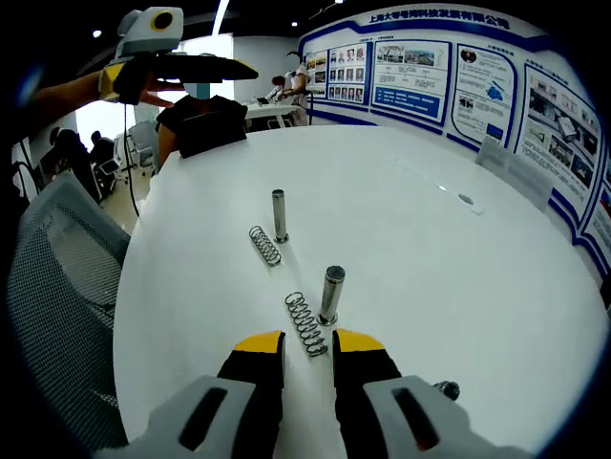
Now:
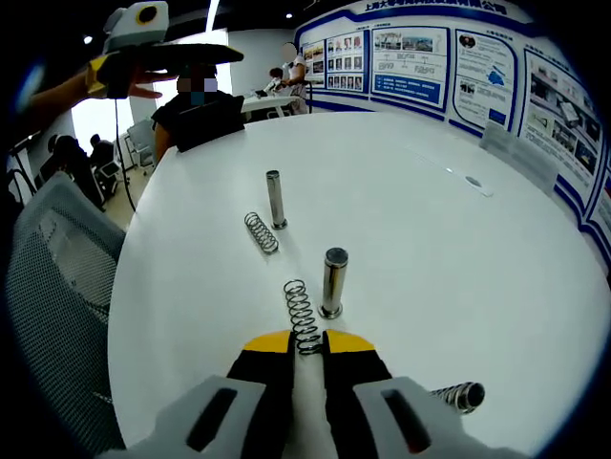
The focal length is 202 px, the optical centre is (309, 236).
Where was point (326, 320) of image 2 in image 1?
[323, 327]
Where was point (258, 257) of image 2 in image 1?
[261, 268]
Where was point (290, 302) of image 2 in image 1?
[294, 313]
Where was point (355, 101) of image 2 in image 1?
[355, 113]
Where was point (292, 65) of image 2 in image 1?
[294, 74]
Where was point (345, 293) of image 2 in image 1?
[340, 304]
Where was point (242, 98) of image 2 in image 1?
[245, 108]
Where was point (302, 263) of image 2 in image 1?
[302, 275]
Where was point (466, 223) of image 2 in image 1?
[455, 241]
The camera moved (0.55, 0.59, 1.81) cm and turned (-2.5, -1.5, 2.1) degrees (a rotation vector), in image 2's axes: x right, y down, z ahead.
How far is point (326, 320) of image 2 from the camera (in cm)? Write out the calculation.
Match in image 1: (323, 327)
Lens distortion: too large to triangulate
Depth ≈ 12.7 cm
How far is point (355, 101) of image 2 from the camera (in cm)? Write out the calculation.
Match in image 1: (355, 113)
Lens distortion: too large to triangulate
Depth ≈ 255.4 cm
